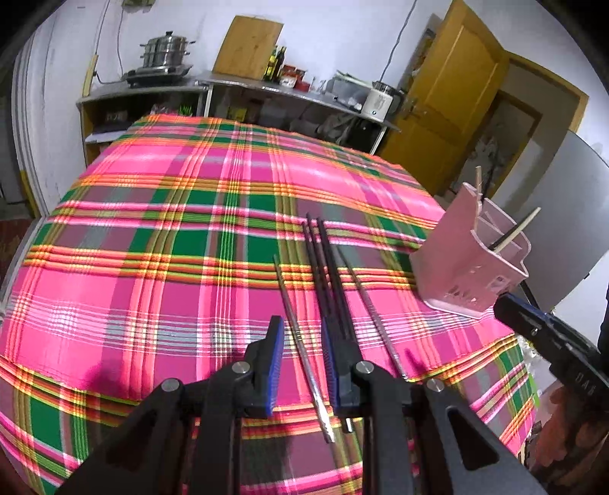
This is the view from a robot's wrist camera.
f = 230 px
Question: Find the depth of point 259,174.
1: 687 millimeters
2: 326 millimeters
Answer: 2

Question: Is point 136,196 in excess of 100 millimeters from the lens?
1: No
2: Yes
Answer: 2

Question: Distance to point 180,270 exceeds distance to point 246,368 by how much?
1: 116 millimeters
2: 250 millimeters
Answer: 1

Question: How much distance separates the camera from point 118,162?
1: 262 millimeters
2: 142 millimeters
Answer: 1

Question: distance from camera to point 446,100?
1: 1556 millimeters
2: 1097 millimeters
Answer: 2

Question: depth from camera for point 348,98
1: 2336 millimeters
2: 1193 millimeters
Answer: 2

